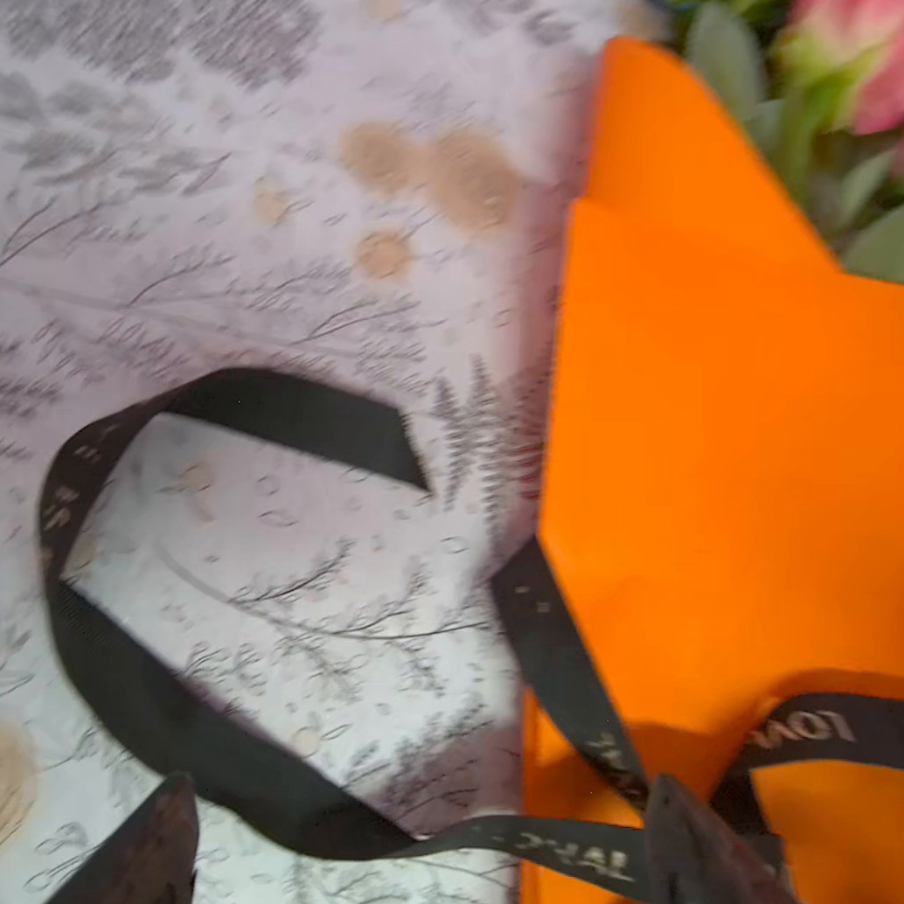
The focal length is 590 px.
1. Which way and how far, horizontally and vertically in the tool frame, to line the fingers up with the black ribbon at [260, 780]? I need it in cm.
left 5.2 cm / down 8.0 cm
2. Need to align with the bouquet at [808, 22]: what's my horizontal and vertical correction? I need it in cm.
right 17.7 cm / up 13.8 cm
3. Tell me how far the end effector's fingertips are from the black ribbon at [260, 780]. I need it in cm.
approx. 11.6 cm
